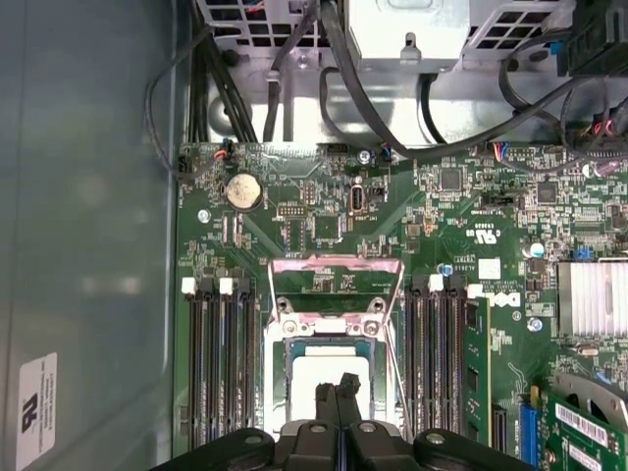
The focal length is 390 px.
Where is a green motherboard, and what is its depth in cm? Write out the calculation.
Pixel: (467, 235)
Opposite edges: (176, 298), (557, 301)
Size in pixels = √((557 − 176)² + (301 − 298)²) = 381 px
Real size ≈ 22.7 cm
Depth = focal length × real size / size in pixels = 390 × 22.7 / 381 = 23.2 cm
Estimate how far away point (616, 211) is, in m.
0.233
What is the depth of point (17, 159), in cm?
11.1
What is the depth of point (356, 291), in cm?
23.1
